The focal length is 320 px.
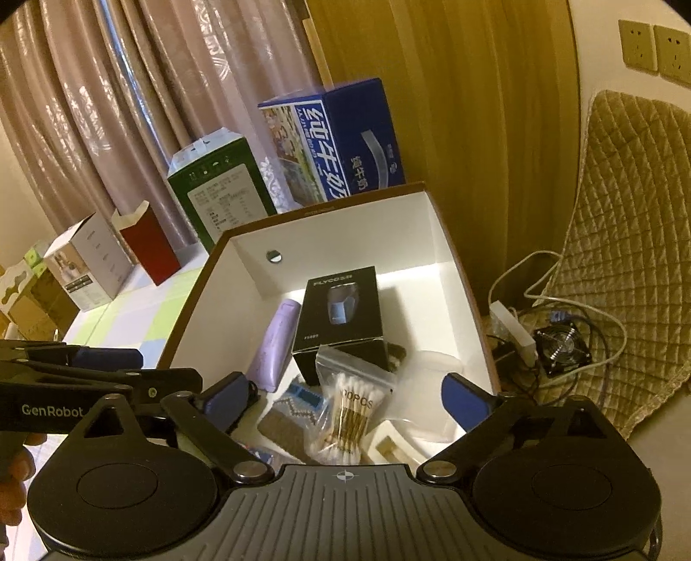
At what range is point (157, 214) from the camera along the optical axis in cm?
140.9

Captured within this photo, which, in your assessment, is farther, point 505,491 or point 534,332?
point 534,332

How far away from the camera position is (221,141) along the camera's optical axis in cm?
43.1

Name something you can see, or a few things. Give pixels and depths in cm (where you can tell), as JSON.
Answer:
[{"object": "black FLYCO box", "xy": [341, 311], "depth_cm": 30.2}, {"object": "small fan", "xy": [562, 350], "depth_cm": 55.9}, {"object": "knitted sock", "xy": [290, 414], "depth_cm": 27.6}, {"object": "clear cup", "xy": [436, 367]}, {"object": "purple tube", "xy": [277, 341], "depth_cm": 35.5}]

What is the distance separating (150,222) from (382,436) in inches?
21.68

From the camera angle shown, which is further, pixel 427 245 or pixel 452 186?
pixel 452 186

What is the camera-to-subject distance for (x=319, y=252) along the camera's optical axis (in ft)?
1.284

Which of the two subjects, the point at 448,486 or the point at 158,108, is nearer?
the point at 448,486

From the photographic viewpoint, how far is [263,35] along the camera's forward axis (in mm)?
955

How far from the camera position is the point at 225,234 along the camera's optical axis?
1.211ft

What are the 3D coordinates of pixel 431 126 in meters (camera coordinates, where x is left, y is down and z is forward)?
(-0.156, -0.310, 0.506)

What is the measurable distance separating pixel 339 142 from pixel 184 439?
37.7cm

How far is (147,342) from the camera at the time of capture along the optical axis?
1.514ft

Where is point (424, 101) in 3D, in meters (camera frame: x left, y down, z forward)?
(-0.140, -0.345, 0.476)

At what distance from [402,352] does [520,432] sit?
23.8 cm

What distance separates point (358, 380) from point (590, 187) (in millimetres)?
561

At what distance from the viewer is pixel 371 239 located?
1.235 ft

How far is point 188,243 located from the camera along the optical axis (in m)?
1.528
